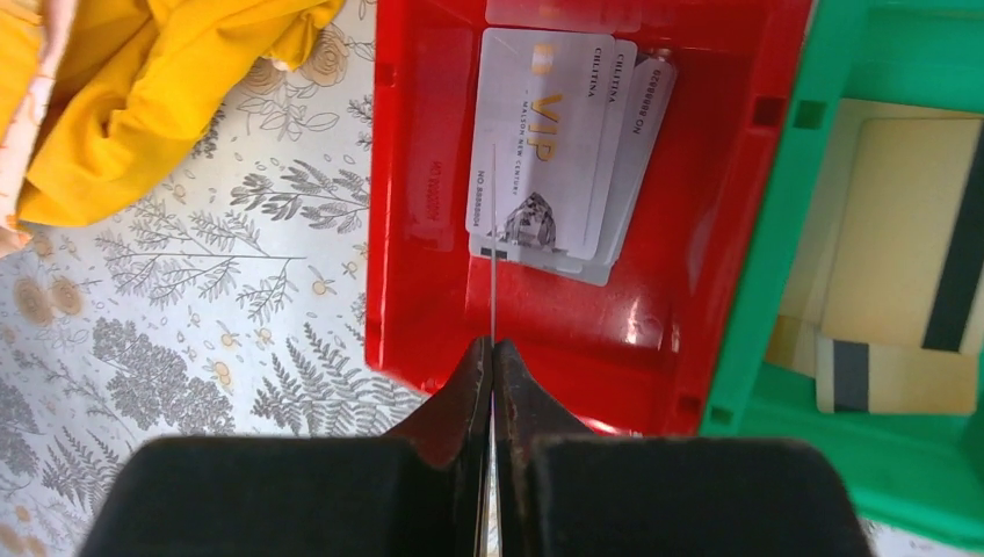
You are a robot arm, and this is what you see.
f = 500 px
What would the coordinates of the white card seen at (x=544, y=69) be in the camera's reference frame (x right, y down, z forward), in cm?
(1.9, -8.6, 20.0)
